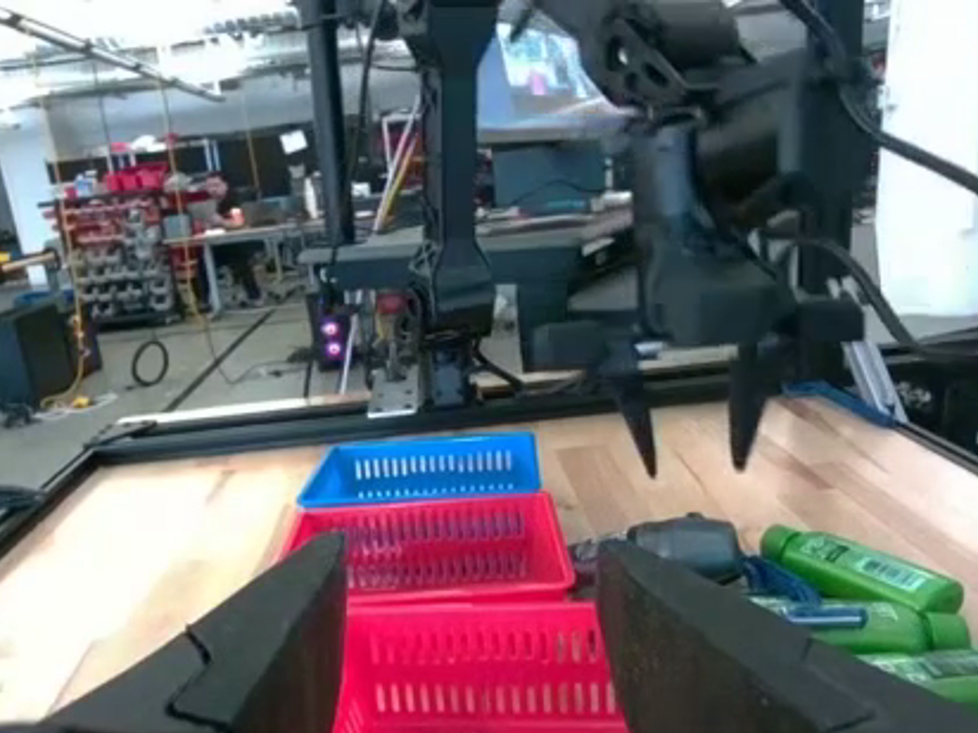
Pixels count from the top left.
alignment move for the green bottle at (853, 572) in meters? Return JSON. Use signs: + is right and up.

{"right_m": 0.231, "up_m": -0.155}

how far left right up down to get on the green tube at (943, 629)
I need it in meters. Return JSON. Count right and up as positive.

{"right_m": 0.254, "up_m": -0.162}

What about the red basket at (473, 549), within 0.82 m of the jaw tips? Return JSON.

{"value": true}

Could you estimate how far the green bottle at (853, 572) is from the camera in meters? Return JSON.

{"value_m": 0.411}

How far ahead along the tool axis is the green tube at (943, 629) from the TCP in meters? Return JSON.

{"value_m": 0.223}

